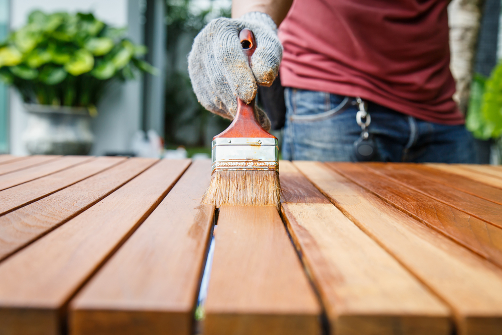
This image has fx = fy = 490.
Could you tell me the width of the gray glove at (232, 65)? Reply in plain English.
About 10.5 centimetres across.
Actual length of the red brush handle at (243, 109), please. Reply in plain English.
Approximately 12.3 centimetres.
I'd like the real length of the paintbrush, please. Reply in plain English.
I'd guess 19.6 centimetres.
